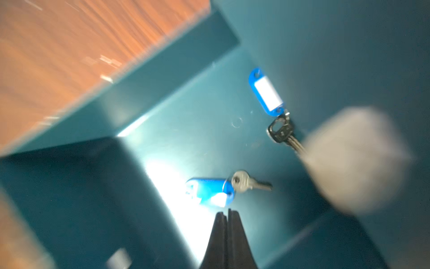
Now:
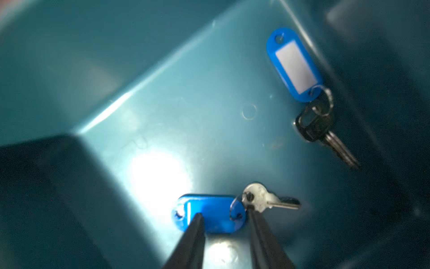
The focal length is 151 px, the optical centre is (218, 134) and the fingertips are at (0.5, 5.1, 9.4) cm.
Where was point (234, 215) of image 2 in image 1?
[226, 192]
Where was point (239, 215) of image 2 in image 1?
[230, 193]
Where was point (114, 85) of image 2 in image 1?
[145, 105]
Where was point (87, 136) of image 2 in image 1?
[123, 138]
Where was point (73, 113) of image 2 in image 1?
[116, 123]
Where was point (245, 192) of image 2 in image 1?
[234, 176]
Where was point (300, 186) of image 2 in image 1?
[272, 174]
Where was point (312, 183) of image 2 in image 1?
[278, 175]
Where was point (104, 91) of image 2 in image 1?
[138, 109]
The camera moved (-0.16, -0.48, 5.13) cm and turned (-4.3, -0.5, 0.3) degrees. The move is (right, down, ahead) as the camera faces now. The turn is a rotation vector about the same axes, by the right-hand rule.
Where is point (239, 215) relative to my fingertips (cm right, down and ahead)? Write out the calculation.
Same point in image 1: (230, 193)
Lens distortion: small
Without the rotation = (230, 193) rotated by (4.3, 0.5, -0.3) degrees = (231, 180)
Shift in y = 180 - 215 = -35 px
Pixels from centre = 180 - 134 = 46 px
Depth = (focal length * move down - pixels from centre * move ahead) / shift = (151 * (-0.48) - 46 * 5.13) / (-35) = (-72.48 - 235.98) / (-35) = -308.46 / (-35) = 8.8 cm
Right of the camera: about 1.2 cm
Down from the camera: about 4.4 cm
Offset = (right, down, depth) - fingertips = (1.2, 4.4, 8.8) - (0.5, 5.1, 9.4) = (0.7, -0.7, -0.6) cm
Would closing now pinch that exact spot? yes
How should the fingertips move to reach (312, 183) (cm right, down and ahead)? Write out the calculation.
Same point in image 1: (278, 175)
Lens distortion: small
Without the rotation = (278, 175) rotated by (4.3, 0.5, -0.3) degrees = (279, 163)
Shift in x = 279 - 312 = -33 px
Pixels from centre = 279 - 218 = 61 px
Depth = (focal length * move right - pixels from centre * move ahead) / shift = (151 * (-0.16) - 61 * 5.13) / (-33) = (-24.16 - 312.93) / (-33) = -337.09 / (-33) = 10.2 cm
Right of the camera: about 6.4 cm
Down from the camera: about 3.1 cm
Offset = (right, down, depth) - fingertips = (6.4, 3.1, 10.2) - (0.5, 5.1, 9.4) = (5.9, -2.0, 0.8) cm
Would closing now pinch that exact spot? no
